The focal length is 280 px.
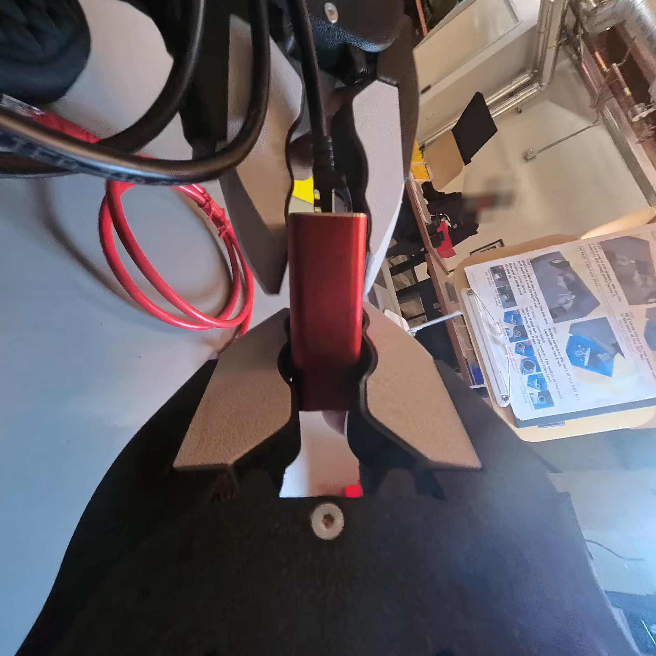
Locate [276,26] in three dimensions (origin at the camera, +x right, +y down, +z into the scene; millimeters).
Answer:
(-19, -110, 100)

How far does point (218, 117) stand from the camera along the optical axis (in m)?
0.09

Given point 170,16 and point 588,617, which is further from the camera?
point 170,16

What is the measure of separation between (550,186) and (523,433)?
16.087ft

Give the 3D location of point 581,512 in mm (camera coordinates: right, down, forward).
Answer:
(2484, 1807, 2699)

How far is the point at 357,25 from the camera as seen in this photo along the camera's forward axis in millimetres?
108

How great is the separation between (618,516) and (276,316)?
3.22m

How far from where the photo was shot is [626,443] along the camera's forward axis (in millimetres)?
2332

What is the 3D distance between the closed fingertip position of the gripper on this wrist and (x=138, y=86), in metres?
0.25

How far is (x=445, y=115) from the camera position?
14.987 ft

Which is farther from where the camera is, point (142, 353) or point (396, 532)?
point (142, 353)

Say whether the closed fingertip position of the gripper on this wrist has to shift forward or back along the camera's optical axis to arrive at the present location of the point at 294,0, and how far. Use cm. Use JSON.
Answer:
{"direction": "back", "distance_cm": 5.5}

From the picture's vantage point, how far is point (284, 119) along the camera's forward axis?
0.332 ft

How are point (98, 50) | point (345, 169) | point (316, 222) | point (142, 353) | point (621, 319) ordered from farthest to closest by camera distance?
point (621, 319), point (98, 50), point (142, 353), point (345, 169), point (316, 222)

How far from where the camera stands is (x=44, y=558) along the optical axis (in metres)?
0.11

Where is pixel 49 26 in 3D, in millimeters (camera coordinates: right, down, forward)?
(-158, -171, 156)

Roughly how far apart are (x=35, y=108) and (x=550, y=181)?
5314 millimetres

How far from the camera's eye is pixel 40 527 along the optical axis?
11.3cm

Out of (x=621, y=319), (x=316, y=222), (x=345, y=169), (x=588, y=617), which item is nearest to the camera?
(x=588, y=617)

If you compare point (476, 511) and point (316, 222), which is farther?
point (316, 222)

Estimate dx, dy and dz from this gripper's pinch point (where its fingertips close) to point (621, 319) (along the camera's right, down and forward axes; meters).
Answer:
(0.491, -0.006, 0.316)

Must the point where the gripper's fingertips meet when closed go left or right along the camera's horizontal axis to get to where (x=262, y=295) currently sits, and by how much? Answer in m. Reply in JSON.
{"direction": "left", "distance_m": 0.064}

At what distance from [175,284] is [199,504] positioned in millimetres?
176

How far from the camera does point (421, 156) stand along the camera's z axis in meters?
2.10

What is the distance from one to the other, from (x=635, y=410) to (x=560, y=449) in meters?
3.32

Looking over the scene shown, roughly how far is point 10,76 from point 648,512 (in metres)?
3.19

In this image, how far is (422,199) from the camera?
2.22m
